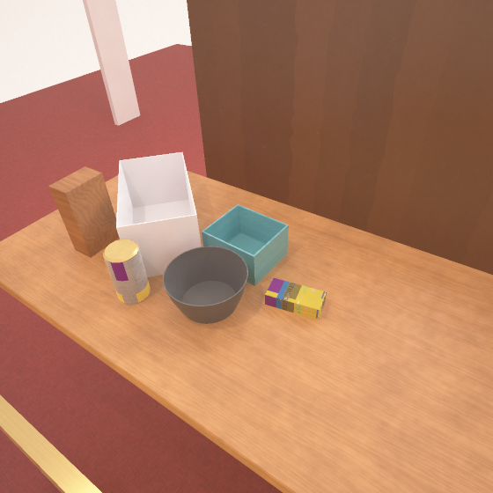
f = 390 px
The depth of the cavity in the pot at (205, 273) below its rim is 7.5 cm.
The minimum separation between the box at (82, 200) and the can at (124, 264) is 13.8 cm.
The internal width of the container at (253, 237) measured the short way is 11.8 cm.
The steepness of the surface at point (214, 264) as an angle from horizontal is 72°.
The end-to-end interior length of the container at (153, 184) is 27.6 cm.
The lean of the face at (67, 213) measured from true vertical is 0°.
